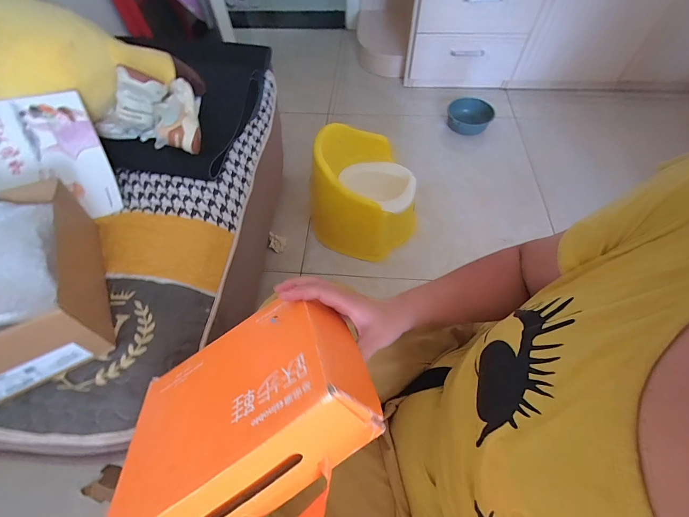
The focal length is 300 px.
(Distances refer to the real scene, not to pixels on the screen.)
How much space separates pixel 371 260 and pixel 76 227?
0.692m

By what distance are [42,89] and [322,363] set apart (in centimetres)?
75.3

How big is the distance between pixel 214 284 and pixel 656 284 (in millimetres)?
527

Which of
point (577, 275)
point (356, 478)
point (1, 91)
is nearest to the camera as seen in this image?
point (577, 275)

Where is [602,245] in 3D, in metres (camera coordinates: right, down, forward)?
(0.207, -0.010, 0.245)

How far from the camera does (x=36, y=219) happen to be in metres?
0.429

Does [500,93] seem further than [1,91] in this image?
Yes

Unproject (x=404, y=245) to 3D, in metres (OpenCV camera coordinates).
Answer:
(0.183, -0.038, 0.925)

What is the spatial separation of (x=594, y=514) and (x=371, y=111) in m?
1.429

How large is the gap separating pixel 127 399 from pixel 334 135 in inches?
30.27

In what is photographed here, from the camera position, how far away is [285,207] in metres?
1.069

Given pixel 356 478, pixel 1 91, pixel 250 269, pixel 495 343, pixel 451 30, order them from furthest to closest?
pixel 451 30, pixel 250 269, pixel 1 91, pixel 356 478, pixel 495 343

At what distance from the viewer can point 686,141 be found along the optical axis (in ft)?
4.669

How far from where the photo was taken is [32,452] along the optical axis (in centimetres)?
35.3

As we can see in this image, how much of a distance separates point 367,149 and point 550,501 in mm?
891

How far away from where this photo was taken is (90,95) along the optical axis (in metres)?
0.594

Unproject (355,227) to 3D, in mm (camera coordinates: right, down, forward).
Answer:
(32, -89, 866)

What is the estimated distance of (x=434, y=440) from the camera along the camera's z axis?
0.346 meters

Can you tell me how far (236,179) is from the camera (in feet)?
2.087

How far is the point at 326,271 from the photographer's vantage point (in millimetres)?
946

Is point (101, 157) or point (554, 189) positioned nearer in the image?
point (101, 157)

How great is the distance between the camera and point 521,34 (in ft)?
4.169

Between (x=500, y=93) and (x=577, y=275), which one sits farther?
(x=500, y=93)
